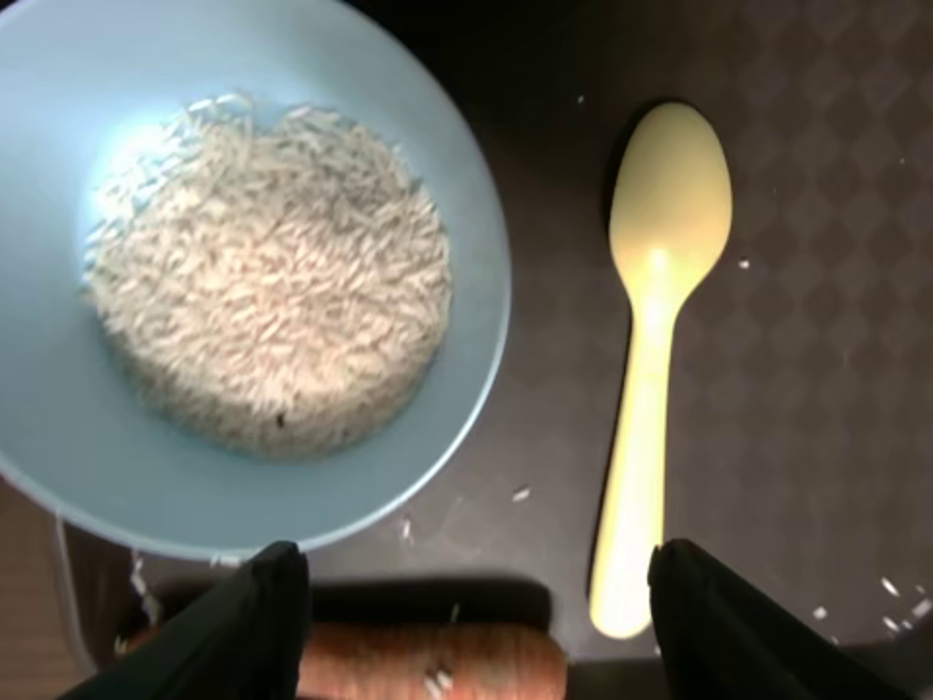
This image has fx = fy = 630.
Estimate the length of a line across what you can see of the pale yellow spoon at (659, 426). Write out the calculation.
Physical size: about 15.6 cm
Endpoints: (649, 623), (676, 106)
Size in the image = sqrt((676 - 649)^2 + (623 - 106)^2) = 518 px
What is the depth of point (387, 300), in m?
0.161
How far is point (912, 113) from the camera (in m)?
0.177
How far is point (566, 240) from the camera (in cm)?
17.7
